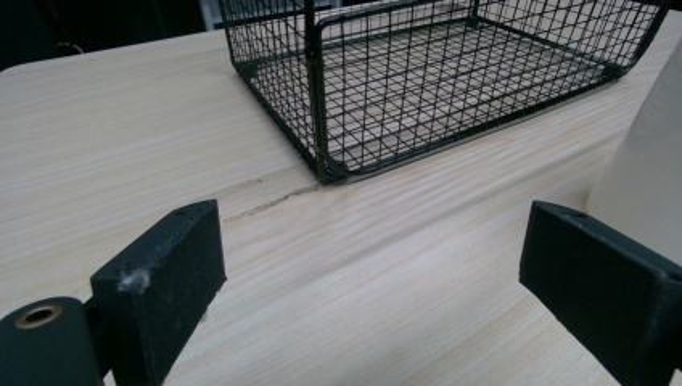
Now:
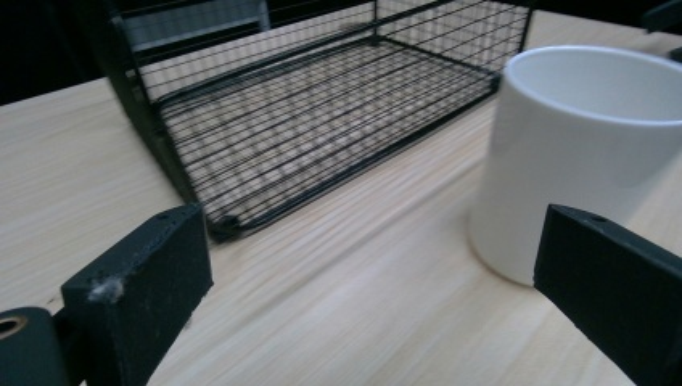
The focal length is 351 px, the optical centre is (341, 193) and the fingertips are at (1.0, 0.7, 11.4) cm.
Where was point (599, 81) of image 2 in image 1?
out of view
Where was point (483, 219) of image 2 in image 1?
[607, 202]
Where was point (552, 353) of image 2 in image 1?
out of view
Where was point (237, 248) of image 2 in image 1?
[343, 191]
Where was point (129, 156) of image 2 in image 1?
[235, 100]
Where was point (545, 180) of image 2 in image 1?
out of view
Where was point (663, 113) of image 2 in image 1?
out of view
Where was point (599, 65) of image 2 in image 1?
out of view
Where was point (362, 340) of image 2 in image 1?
[475, 291]
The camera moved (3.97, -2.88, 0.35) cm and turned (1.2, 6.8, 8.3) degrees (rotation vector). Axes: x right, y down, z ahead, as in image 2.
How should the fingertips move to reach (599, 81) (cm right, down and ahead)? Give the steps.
In image 1: out of view, so can't triangulate
Estimated depth: about 16.2 cm
Right of the camera: about 12.1 cm
Down from the camera: about -5.3 cm
Offset = (right, down, depth) - fingertips = (12.1, -5.3, 16.2) - (1.0, 0.7, 11.4) = (11.1, -6.0, 4.8) cm
Between the fingers? no
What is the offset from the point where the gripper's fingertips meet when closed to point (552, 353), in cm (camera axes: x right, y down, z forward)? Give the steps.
In image 1: out of view, so can't triangulate
Estimated depth: about 15.9 cm
Right of the camera: about 9.7 cm
Down from the camera: about 7.3 cm
Offset = (right, down, depth) - fingertips = (9.7, 7.3, 15.9) - (1.0, 0.7, 11.4) = (8.7, 6.6, 4.5) cm
Between the fingers? no
